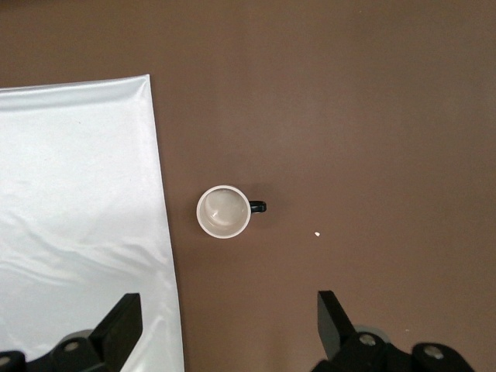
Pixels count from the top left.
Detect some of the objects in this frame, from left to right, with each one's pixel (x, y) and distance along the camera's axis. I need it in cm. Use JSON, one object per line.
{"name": "white cloth", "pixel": [84, 224], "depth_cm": 60.3}
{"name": "white mug", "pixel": [224, 211], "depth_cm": 61.2}

